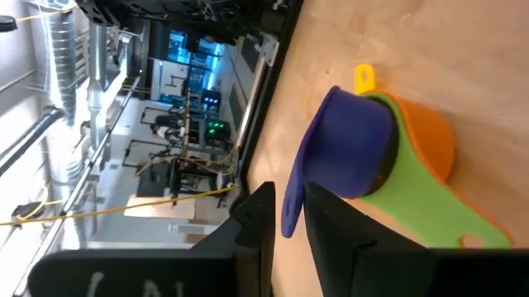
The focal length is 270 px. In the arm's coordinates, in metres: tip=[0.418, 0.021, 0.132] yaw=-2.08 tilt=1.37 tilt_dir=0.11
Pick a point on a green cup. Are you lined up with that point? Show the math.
Green cup: at (413, 198)
Spot straight below the gripper: (461, 221)
Gap right in the picture ~ -0.016 m
Gap up in the picture ~ 0.018 m
Picture right, in the arm's axes = (cos(yaw), sin(yaw)) = (cos(-2.08), sin(-2.08)) = (-0.487, -0.873)
Picture up, in the arm's axes = (-sin(yaw), cos(yaw)) = (0.873, -0.487)
Move = gap right * picture right + gap up * picture up = -0.016 * (-0.487, -0.873) + 0.018 * (0.873, -0.487) = (0.024, 0.005) m
Goal = tip + move = (0.418, 0.021) + (0.024, 0.005) = (0.442, 0.026) m
Distance to move = sqrt(0.024**2 + 0.005**2) = 0.025 m
Lined up (within 0.02 m)? 0.025 >= 0.02, so no
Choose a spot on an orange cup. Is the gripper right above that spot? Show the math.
Orange cup: at (434, 141)
Spot straight below the gripper: (461, 221)
Gap right in the picture ~ -0.004 m
Gap up in the picture ~ 0.054 m
Picture right, in the arm's axes = (cos(yaw), sin(yaw)) = (cos(-2.08), sin(-2.08)) = (-0.487, -0.873)
Picture up, in the arm's axes = (-sin(yaw), cos(yaw)) = (0.873, -0.487)
Move = gap right * picture right + gap up * picture up = -0.004 * (-0.487, -0.873) + 0.054 * (0.873, -0.487) = (0.049, -0.023) m
Goal = tip + move = (0.418, 0.021) + (0.049, -0.023) = (0.467, -0.002) m
Distance to move = sqrt(0.049**2 + (-0.023)**2) = 0.054 m
Lined up (within 0.02 m)? 0.054 >= 0.02, so no
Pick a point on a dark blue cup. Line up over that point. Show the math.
Dark blue cup: at (351, 153)
Spot straight below the gripper: (461, 221)
Gap right in the picture ~ -0.014 m
Gap up in the picture ~ 0.039 m
Picture right, in the arm's axes = (cos(yaw), sin(yaw)) = (cos(-2.08), sin(-2.08)) = (-0.487, -0.873)
Picture up, in the arm's axes = (-sin(yaw), cos(yaw)) = (0.873, -0.487)
Move = gap right * picture right + gap up * picture up = -0.014 * (-0.487, -0.873) + 0.039 * (0.873, -0.487) = (0.041, -0.007) m
Goal = tip + move = (0.418, 0.021) + (0.041, -0.007) = (0.459, 0.014) m
Distance to move = sqrt(0.041**2 + (-0.007)**2) = 0.042 m
Already lined up (within 0.02 m)? 0.042 >= 0.02, so no
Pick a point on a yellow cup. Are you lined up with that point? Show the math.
Yellow cup: at (363, 78)
Spot straight below the gripper: (461, 221)
Gap right in the picture ~ -0.053 m
Gap up in the picture ~ 0.169 m
Picture right, in the arm's axes = (cos(yaw), sin(yaw)) = (cos(-2.08), sin(-2.08)) = (-0.487, -0.873)
Picture up, in the arm's axes = (-sin(yaw), cos(yaw)) = (0.873, -0.487)
Move = gap right * picture right + gap up * picture up = -0.053 * (-0.487, -0.873) + 0.169 * (0.873, -0.487) = (0.173, -0.036) m
Goal = tip + move = (0.418, 0.021) + (0.173, -0.036) = (0.591, -0.015) m
Distance to move = sqrt(0.173**2 + (-0.036)**2) = 0.177 m
Lined up (within 0.02 m)? 0.177 >= 0.02, so no
